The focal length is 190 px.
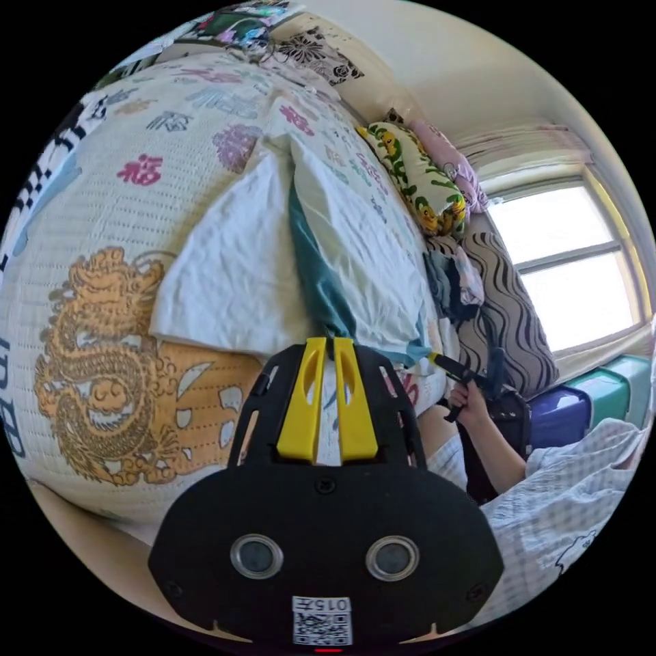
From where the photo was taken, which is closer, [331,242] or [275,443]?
[275,443]

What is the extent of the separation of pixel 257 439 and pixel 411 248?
94.7cm

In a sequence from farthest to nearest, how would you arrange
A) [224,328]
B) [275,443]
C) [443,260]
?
[443,260] > [224,328] > [275,443]

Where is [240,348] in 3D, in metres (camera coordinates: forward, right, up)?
(0.172, -0.088, -0.014)

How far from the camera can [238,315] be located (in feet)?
0.579

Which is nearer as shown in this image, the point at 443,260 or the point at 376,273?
the point at 376,273

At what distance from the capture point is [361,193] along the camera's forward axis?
19.77 inches

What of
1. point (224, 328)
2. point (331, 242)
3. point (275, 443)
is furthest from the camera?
point (331, 242)

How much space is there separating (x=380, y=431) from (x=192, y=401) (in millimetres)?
155

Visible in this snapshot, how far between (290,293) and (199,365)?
0.132 m

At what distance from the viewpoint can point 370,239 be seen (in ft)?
1.401

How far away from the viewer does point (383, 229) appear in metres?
0.531

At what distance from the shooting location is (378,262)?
43.0 centimetres

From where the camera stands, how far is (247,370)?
0.176 m

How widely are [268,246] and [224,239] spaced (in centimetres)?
5.7

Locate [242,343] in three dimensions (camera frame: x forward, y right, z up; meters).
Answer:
(0.174, -0.087, -0.009)

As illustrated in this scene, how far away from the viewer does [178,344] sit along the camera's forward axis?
135 millimetres

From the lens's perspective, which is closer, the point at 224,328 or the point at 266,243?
the point at 224,328

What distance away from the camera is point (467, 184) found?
98.8 centimetres

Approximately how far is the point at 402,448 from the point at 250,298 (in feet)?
0.616

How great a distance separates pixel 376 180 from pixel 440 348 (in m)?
0.850

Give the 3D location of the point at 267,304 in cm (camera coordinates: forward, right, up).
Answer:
(20.2, -7.1, 3.3)

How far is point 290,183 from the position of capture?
26.6cm
